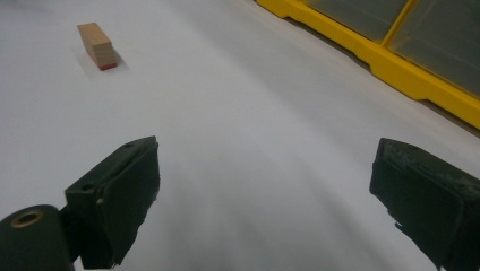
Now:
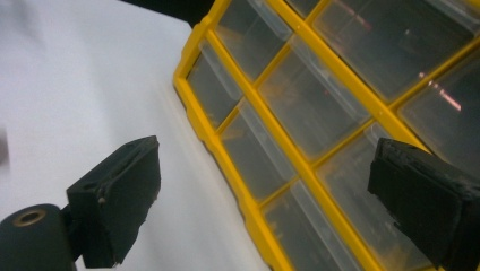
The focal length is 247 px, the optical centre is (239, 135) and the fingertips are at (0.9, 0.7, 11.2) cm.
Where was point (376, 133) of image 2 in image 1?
out of view
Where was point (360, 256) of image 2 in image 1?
out of view
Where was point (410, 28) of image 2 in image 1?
out of view
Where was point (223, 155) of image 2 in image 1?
[317, 15]
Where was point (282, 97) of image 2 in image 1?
out of view
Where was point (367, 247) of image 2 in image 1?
out of view
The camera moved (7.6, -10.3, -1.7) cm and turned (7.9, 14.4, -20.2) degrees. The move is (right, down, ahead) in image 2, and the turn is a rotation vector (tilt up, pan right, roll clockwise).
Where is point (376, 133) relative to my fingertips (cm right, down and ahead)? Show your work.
Match in image 1: out of view, so can't triangulate
Estimated depth ≈ 21.5 cm
Right of the camera = (x − centre x) × depth / focal length = (376 − 239) × 21.5 / 247 = 11.9 cm
Down from the camera = (y − centre y) × depth / focal length = (133 − 135) × 21.5 / 247 = -0.2 cm
From the fingertips = (right, down, depth) − fingertips = (11.9, -0.2, 21.5) − (0.9, 0.7, 11.2) = (11.0, -0.9, 10.3) cm
Would closing now pinch that exact spot? no
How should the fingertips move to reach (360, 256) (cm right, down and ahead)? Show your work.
Match in image 1: out of view, so can't triangulate
Estimated depth ≈ 22.8 cm
Right of the camera ≈ 11.3 cm
Down from the camera ≈ 11.4 cm
From the fingertips = (right, down, depth) − fingertips = (11.3, 11.4, 22.8) − (0.9, 0.7, 11.2) = (10.4, 10.7, 11.6) cm
Would closing now pinch that exact spot? no
